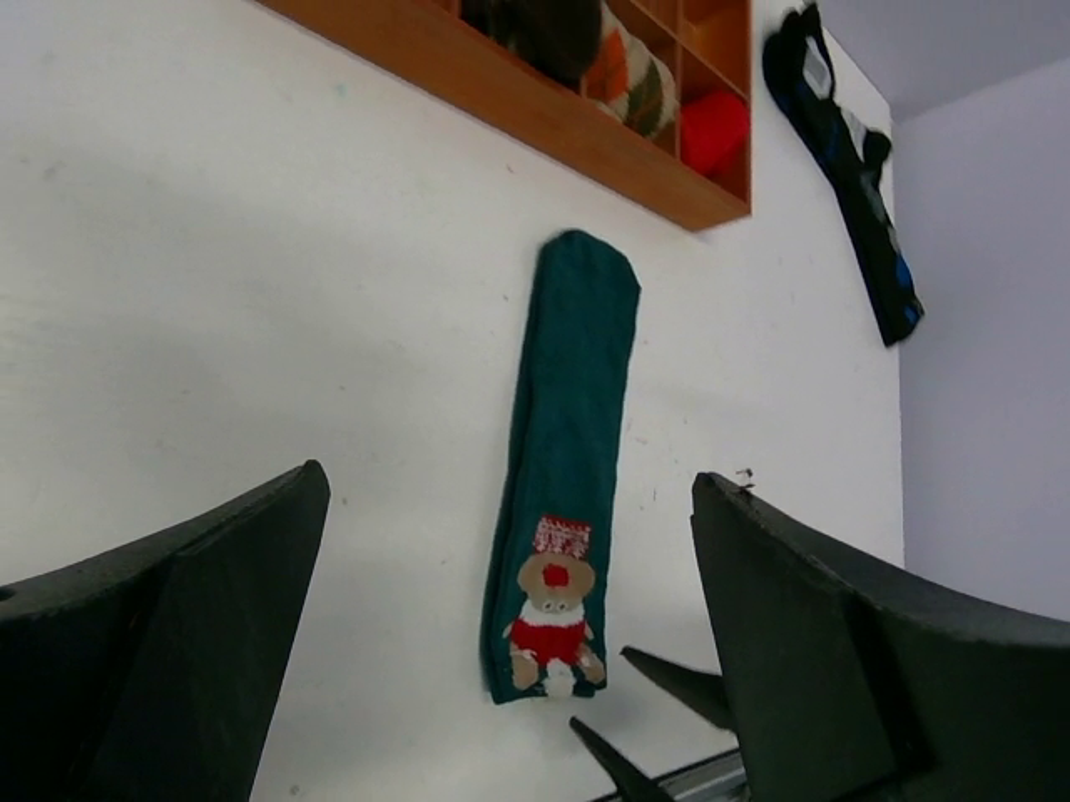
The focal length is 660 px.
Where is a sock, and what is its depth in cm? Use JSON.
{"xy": [544, 602], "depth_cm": 34.9}
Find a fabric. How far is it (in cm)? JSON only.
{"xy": [629, 82], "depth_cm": 37.0}
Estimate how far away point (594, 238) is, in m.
0.391
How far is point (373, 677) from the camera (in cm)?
29.3
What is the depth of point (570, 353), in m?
0.374
